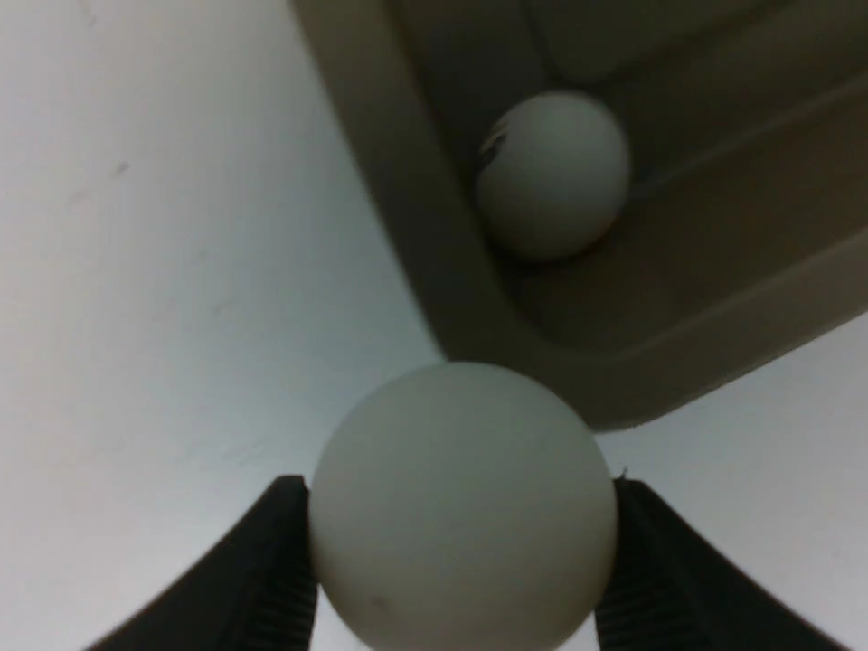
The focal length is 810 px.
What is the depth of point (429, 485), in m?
0.098
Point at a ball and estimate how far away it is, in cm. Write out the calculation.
Position in the image: (463, 512)
Edge pixels: (308, 507), (616, 507)
Apparent size = 616 − 308 = 308 px
True size ≈ 3.9 cm
Depth = focal length × true size / apparent size = 810 × 3.9 / 308 = 10.3 cm
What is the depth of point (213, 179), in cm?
22.3
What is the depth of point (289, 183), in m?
0.226
